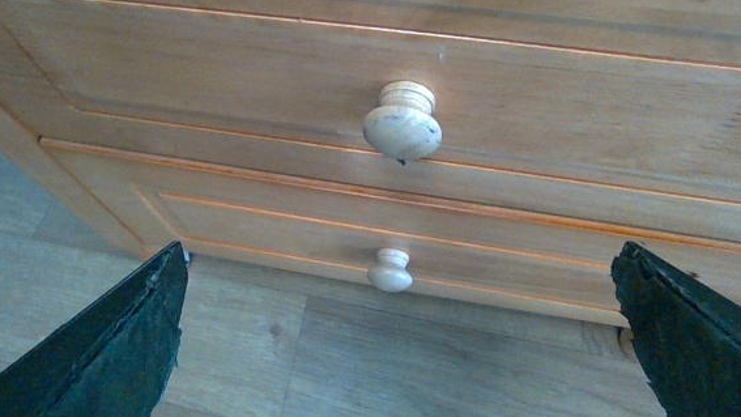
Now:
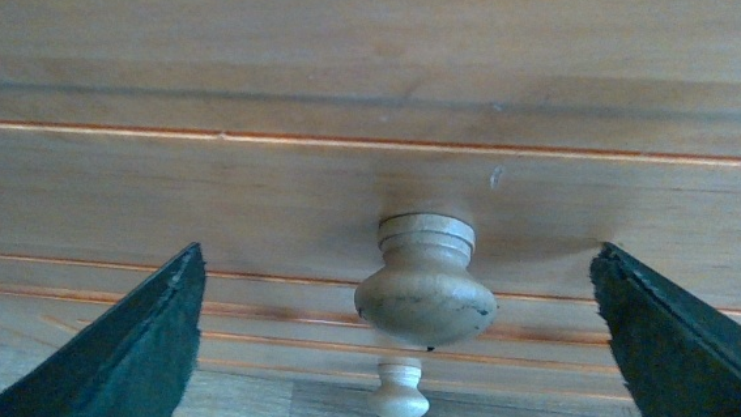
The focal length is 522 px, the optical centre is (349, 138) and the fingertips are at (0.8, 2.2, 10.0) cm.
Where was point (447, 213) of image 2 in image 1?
[418, 81]
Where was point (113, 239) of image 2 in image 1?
[211, 100]
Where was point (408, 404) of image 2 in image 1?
[396, 274]
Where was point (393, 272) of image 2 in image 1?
[384, 105]
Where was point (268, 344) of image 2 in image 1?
[294, 222]
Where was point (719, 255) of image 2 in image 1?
[576, 123]
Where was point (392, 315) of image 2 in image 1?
[381, 127]
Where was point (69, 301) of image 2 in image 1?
[164, 165]
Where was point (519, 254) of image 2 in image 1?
[460, 117]
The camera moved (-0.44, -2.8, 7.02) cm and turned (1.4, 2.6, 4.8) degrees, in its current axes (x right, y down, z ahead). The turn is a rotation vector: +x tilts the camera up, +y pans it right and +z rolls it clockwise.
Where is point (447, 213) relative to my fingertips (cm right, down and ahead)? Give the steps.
Same point in image 1: (418, 81)
Lens distortion: small
Without the rotation = (418, 81) rotated by (-1.4, -2.6, -4.8) degrees = (389, 90)
Parallax in y = 90 − 213 = -123 px
Pixels from centre = 90 − 138 = -48 px
Depth = (focal length × move down − pixels from centre × move ahead) ÷ parallax = (522 × (-2.8) − (-48) × 7.02) ÷ (-123) = (-1461.6 − (-336.96)) ÷ (-123) = -1124.64 ÷ (-123) = 9.1 cm
Right of the camera = (x − centre x) × depth ÷ focal length = (447 − 349) × 9.1 ÷ 522 = 1.7 cm
Down from the camera = (y − centre y) × depth ÷ focal length = (213 − 138) × 9.1 ÷ 522 = 1.3 cm
Offset = (right, down, depth) − fingertips = (1.7, 1.3, 9.1) − (0.8, 2.2, 10.0) = (0.9, -0.9, -0.9) cm
Between the fingers? maybe
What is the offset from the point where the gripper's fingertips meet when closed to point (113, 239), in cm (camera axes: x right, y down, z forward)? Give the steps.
Same point in image 1: (211, 100)
Lens distortion: small
Without the rotation = (211, 100) rotated by (-1.4, -2.6, -4.8) degrees = (183, 125)
Parallax in y = 125 − 239 = -114 px
Pixels from centre = 125 − 138 = -13 px
Depth = (focal length × move down − pixels from centre × move ahead) ÷ parallax = (522 × (-2.8) − (-13) × 7.02) ÷ (-114) = (-1461.6 − (-91.26)) ÷ (-114) = -1370.34 ÷ (-114) = 12.0 cm
Right of the camera = (x − centre x) × depth ÷ focal length = (113 − 349) × 12.0 ÷ 522 = -5.4 cm
Down from the camera = (y − centre y) × depth ÷ focal length = (239 − 138) × 12.0 ÷ 522 = 2.3 cm
Offset = (right, down, depth) − fingertips = (-5.4, 2.3, 12.0) − (0.8, 2.2, 10.0) = (-6.2, 0.1, 2.0) cm
Between the fingers? no
